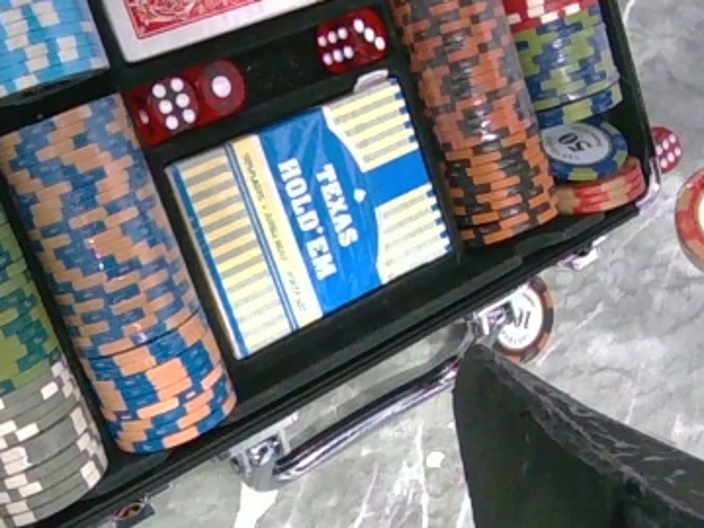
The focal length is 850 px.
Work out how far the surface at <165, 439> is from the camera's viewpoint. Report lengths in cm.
Approximately 23.8 cm.

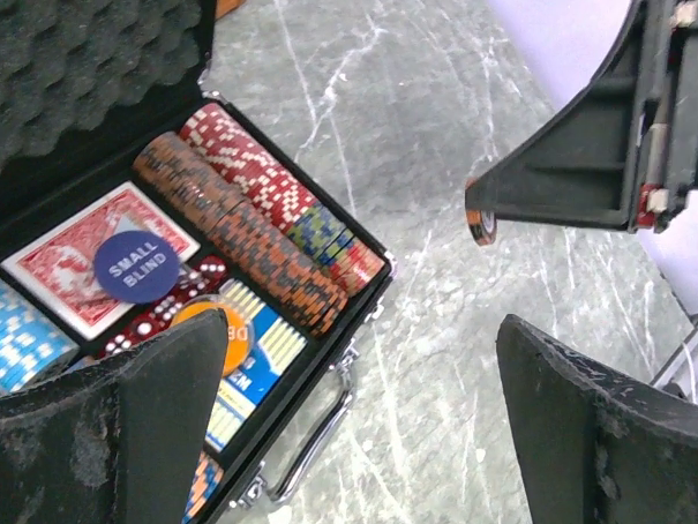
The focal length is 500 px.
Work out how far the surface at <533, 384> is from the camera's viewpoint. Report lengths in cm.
Approximately 10.9 cm.

